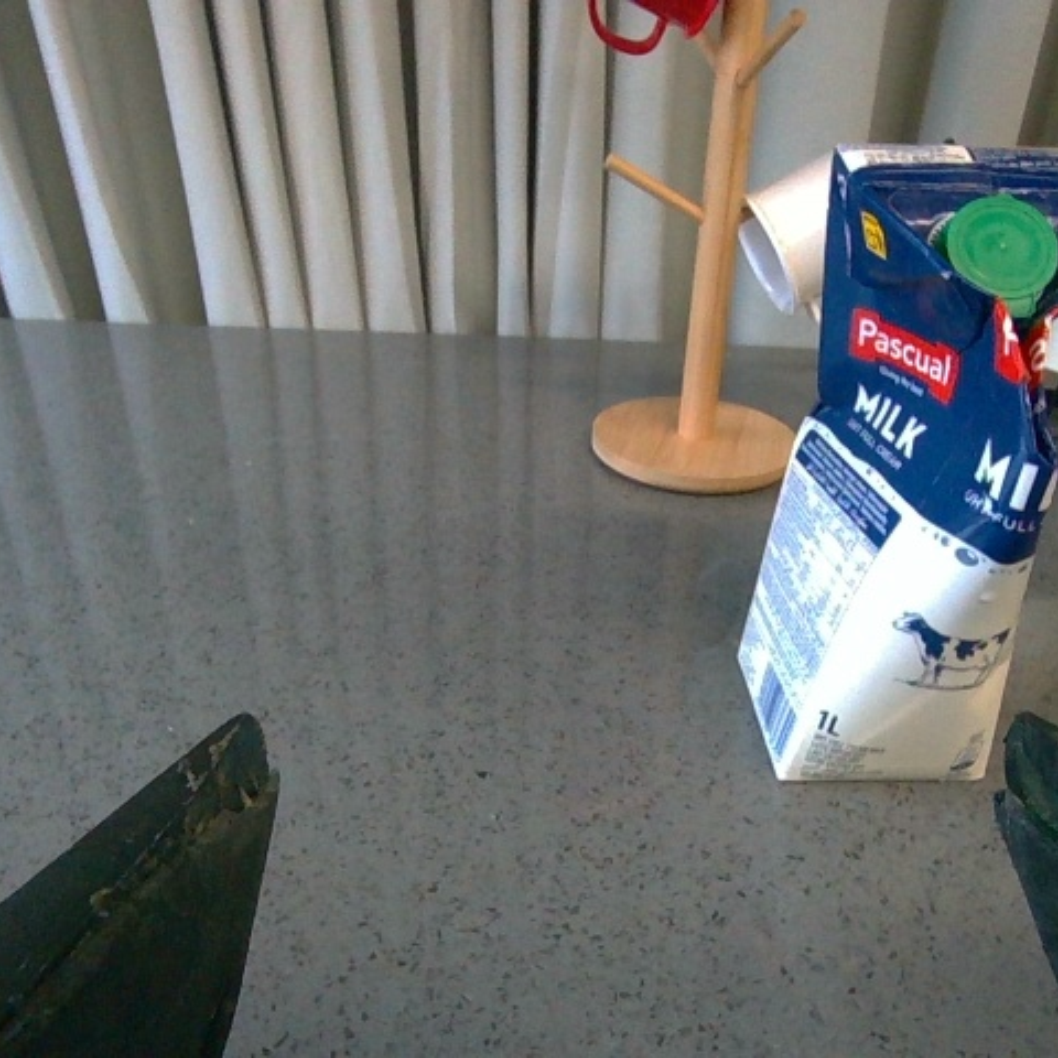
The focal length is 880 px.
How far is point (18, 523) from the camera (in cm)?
44.7
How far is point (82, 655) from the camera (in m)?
0.352
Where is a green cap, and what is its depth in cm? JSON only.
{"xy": [999, 243], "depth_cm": 22.4}
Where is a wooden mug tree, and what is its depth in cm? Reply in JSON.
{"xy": [691, 441], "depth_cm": 53.3}
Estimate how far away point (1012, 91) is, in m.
0.633
